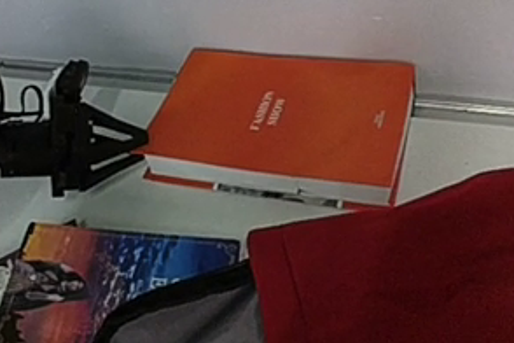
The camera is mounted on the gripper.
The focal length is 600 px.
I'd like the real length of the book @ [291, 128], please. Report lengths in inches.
~10.6 inches.

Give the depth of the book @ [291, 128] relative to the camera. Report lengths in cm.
~60.6 centimeters.

